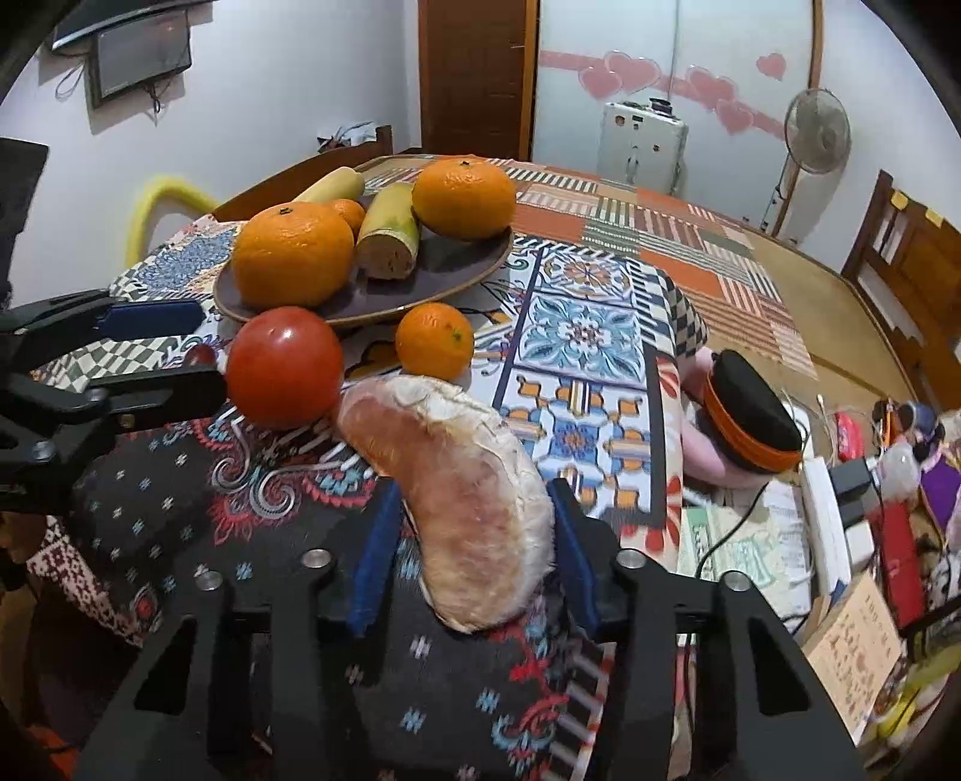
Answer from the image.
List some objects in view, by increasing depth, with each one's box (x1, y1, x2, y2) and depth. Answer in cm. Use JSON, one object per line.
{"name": "red tomato", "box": [226, 306, 344, 430], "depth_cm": 11.6}
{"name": "orange fruit", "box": [395, 302, 474, 381], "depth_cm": 14.5}
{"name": "orange fruit", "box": [231, 202, 354, 309], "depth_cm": 14.8}
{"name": "orange fruit", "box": [413, 157, 516, 240], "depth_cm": 18.7}
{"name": "dark round plate", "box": [213, 227, 514, 327], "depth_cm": 20.9}
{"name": "orange fruit", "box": [329, 199, 366, 240], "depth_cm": 21.4}
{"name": "white suitcase", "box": [597, 99, 688, 195], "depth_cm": 119.7}

